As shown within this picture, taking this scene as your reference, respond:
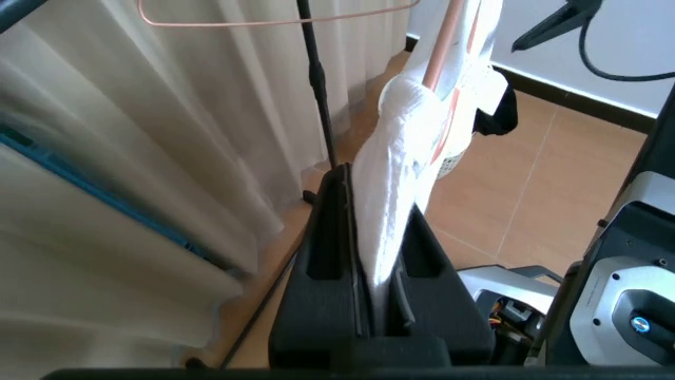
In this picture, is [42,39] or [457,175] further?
[457,175]

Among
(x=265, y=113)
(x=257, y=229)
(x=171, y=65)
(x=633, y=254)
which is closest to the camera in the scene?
(x=633, y=254)

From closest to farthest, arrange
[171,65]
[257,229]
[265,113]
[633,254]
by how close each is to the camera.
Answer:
[633,254] < [171,65] < [265,113] < [257,229]

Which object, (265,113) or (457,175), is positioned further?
(457,175)

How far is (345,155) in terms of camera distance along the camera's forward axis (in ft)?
5.146

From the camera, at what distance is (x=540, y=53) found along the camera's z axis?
4.913 feet

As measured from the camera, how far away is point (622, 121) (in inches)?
57.77

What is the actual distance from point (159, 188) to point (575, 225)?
4.814 feet

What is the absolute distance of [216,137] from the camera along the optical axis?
2.736 feet

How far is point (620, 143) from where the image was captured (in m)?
1.462

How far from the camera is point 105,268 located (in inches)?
29.73

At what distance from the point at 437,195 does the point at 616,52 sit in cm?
86.4

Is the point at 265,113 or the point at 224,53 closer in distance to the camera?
the point at 224,53

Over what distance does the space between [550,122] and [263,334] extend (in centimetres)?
154.3

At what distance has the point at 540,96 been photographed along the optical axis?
1.622 m

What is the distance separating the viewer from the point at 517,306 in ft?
3.426

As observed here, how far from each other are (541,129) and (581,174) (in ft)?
0.865

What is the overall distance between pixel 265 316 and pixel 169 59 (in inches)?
38.44

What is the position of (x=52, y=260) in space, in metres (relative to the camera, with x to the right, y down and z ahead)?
(-0.520, 0.129, 0.625)

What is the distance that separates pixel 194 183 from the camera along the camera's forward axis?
0.862 m

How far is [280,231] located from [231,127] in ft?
2.107

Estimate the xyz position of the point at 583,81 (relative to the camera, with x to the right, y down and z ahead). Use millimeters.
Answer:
(1083, -470, 1460)

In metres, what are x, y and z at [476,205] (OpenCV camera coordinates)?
(0.595, 0.062, 1.419)
